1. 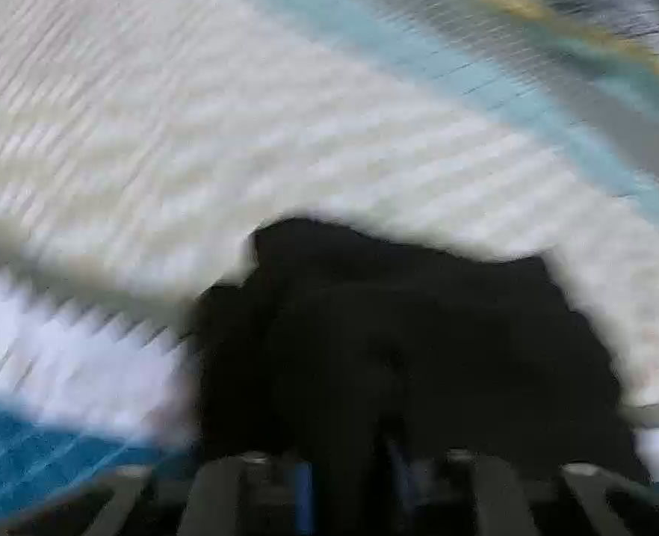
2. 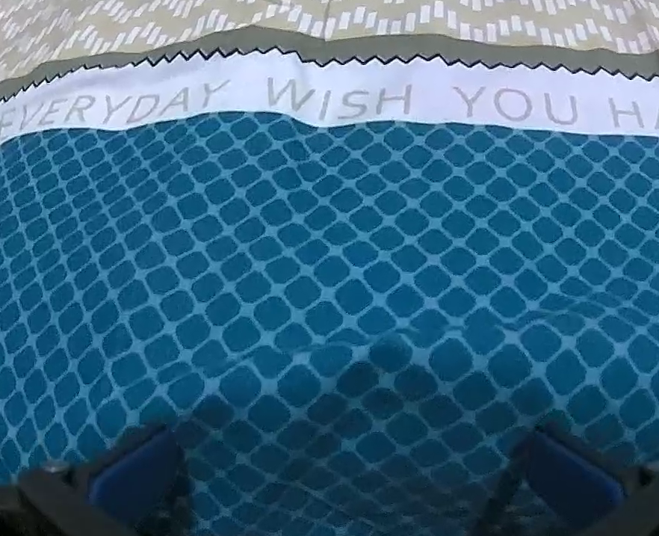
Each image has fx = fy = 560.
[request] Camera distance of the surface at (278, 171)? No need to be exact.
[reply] 22 centimeters
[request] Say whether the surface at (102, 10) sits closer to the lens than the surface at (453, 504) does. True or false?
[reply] false
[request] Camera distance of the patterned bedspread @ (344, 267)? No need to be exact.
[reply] 19 centimeters
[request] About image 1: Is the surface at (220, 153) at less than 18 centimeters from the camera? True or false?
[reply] false
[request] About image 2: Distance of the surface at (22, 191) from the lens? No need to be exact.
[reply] 24 centimeters
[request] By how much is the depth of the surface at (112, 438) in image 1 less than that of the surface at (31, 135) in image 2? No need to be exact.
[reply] 9 centimeters
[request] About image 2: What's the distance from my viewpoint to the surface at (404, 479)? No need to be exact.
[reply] 16 centimeters
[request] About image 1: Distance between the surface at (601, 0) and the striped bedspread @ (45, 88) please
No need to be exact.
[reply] 83 centimeters
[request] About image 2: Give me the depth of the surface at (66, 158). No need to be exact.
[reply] 25 centimeters
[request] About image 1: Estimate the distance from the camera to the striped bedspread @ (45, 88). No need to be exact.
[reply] 23 centimeters
